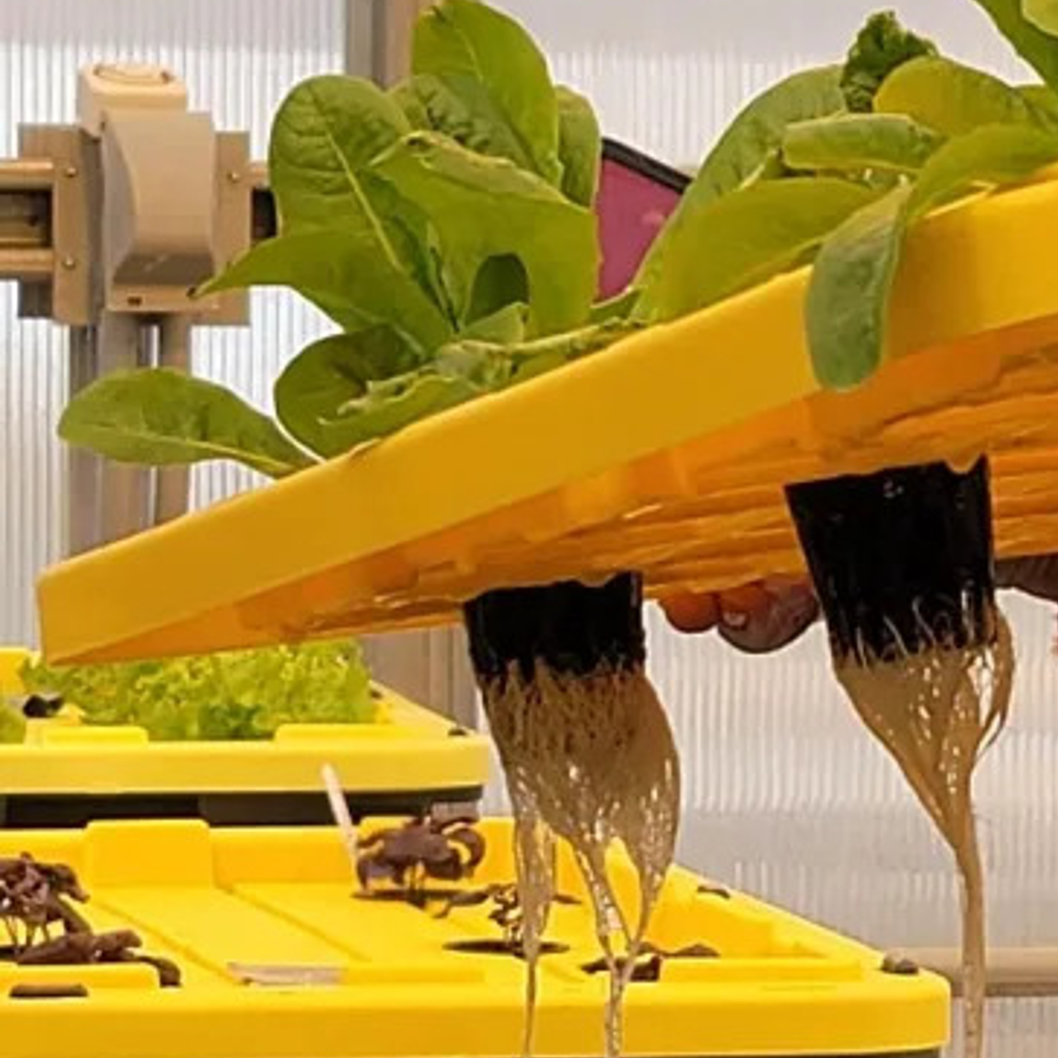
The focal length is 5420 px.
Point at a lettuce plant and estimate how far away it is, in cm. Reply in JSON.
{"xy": [396, 257], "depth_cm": 141.7}
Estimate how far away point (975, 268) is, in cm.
110.9
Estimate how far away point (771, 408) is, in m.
1.153
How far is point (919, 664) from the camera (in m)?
1.273
